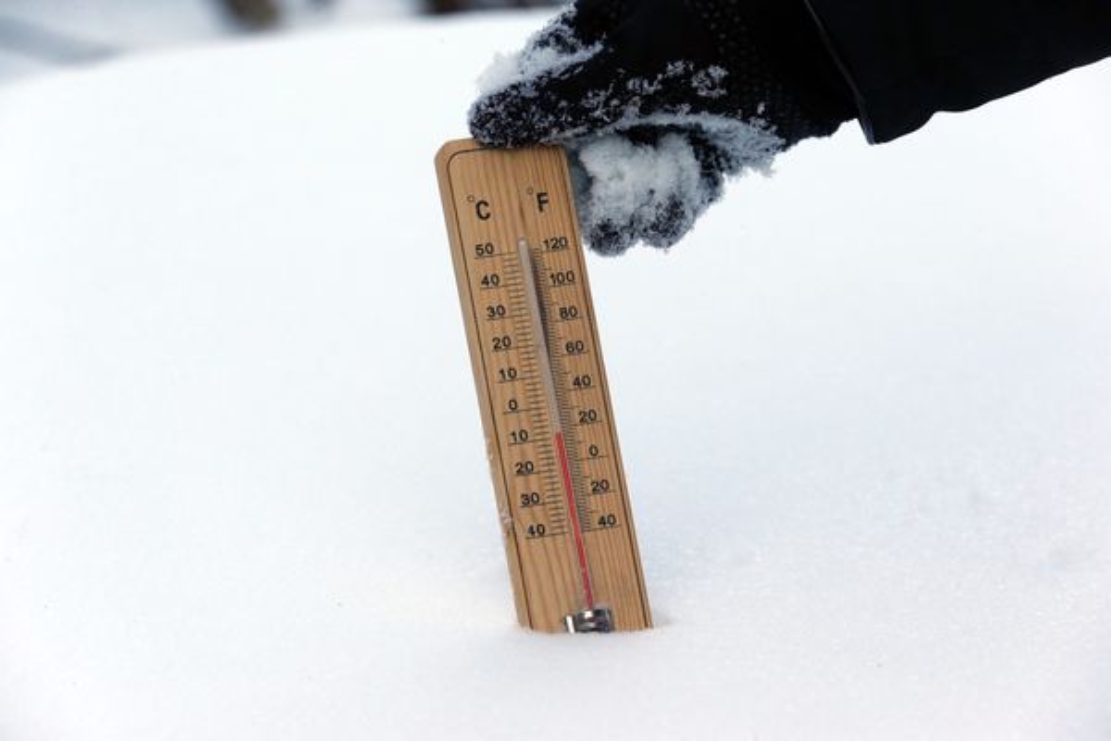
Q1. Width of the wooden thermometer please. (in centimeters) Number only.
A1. 5

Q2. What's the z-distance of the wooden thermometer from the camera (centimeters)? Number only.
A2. 69

